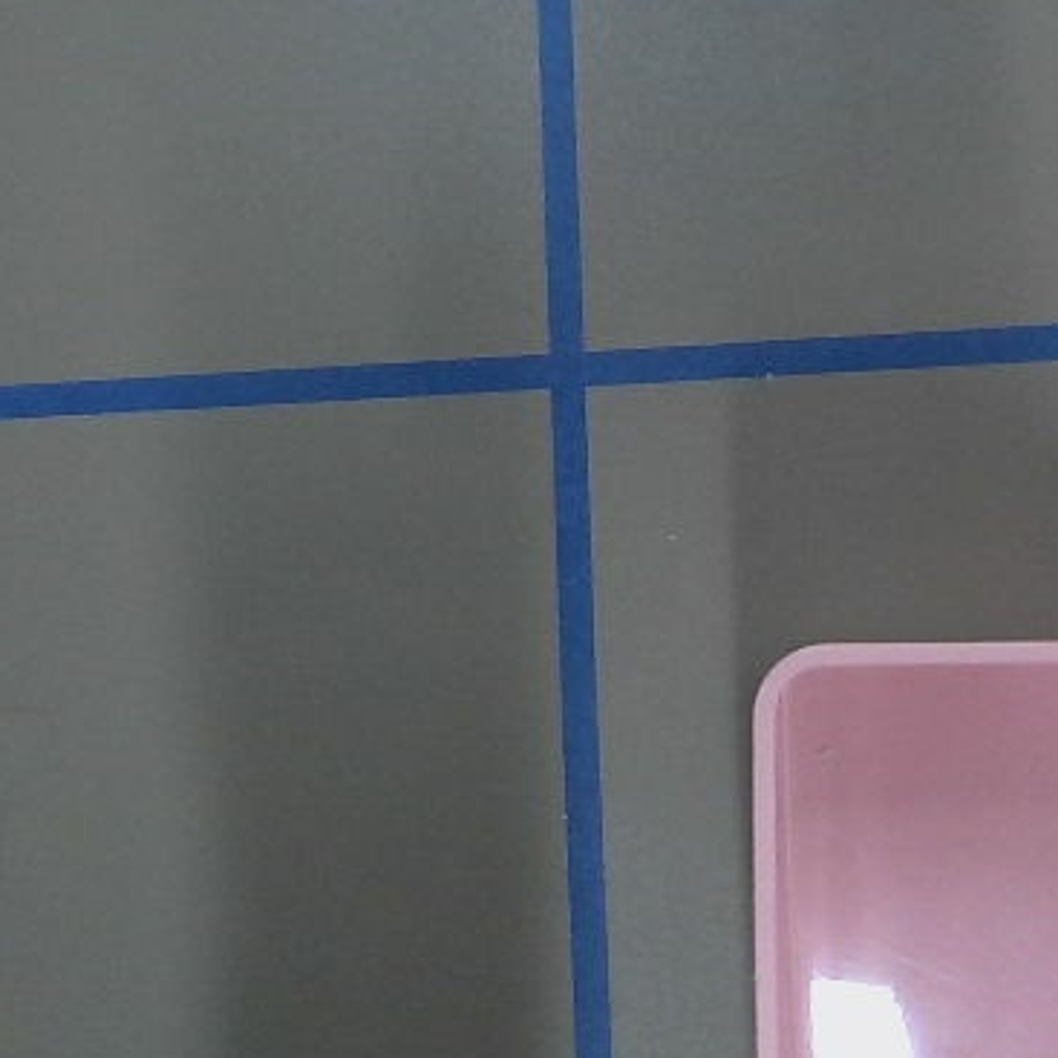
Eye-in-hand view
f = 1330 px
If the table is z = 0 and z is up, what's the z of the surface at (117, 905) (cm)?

0

